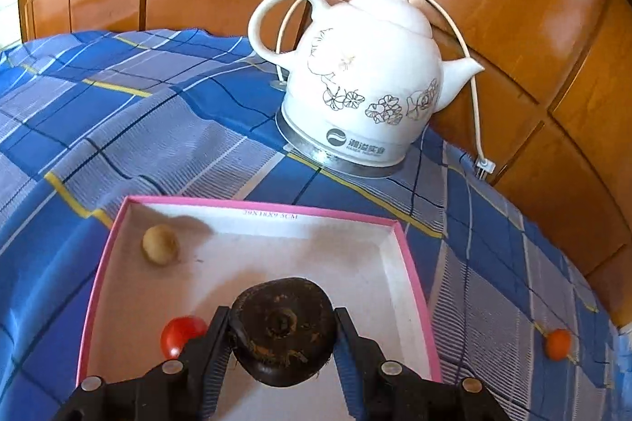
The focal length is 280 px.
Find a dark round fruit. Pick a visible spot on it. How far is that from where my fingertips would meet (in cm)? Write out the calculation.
Where the fingertips would meet: at (280, 313), depth: about 13.1 cm
Dark round fruit: at (281, 320), depth: about 9.9 cm
Ahead = object depth - fingertip depth = 9.9 - 13.1 = -3.2 cm
Right of the fingertips: about 0.1 cm
Down from the fingertips: about -0.6 cm
Total distance = sqrt(ahead^2 + right^2 + down^2) = sqrt((-3.2)^2 + 0.1^2 + (-0.6)^2) = 3.3 cm
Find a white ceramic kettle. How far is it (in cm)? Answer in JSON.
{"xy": [369, 77], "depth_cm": 18.5}
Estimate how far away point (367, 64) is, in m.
0.179
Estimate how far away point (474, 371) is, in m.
0.161
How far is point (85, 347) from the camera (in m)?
0.102
